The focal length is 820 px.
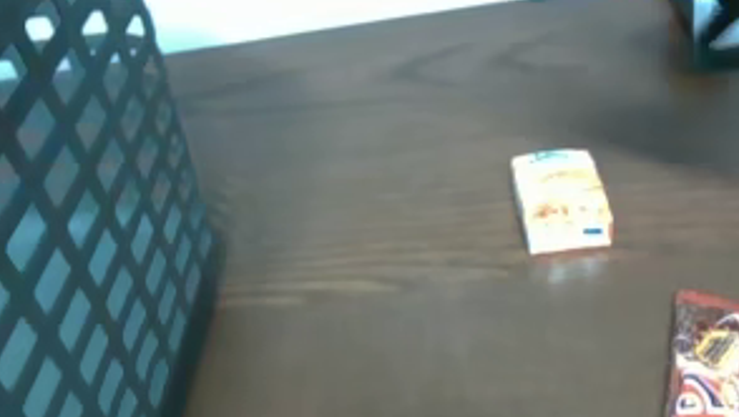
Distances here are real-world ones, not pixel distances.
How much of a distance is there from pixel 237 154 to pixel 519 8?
0.940 feet

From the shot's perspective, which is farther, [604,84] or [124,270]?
[604,84]

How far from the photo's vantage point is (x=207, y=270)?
1.680 ft

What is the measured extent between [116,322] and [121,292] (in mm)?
15

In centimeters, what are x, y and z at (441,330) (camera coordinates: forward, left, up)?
(48.1, -4.3, -7.3)

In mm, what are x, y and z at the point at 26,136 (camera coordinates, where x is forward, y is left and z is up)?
(312, 124, 25)

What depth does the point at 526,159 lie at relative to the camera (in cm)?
55.7

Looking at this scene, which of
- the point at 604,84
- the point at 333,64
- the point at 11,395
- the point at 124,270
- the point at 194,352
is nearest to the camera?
the point at 11,395

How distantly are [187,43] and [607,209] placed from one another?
18.03 inches

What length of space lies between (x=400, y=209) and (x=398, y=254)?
0.04 meters

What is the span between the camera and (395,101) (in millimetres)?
671

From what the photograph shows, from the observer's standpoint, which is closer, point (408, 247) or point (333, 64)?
point (408, 247)

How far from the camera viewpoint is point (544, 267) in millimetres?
503

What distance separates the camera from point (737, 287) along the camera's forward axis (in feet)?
1.51

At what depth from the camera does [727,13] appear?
1.145ft

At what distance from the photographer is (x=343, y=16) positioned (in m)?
0.78

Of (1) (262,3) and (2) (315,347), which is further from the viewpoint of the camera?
(1) (262,3)

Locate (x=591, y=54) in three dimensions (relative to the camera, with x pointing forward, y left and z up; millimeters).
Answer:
(668, -182, 125)

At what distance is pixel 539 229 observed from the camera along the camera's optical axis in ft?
1.67

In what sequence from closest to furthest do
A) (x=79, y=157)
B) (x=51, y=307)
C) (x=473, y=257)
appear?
(x=51, y=307) → (x=79, y=157) → (x=473, y=257)

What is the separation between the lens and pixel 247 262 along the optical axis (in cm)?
56.1

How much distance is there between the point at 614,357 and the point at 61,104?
30.4 centimetres

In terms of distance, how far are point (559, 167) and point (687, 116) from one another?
0.12 m
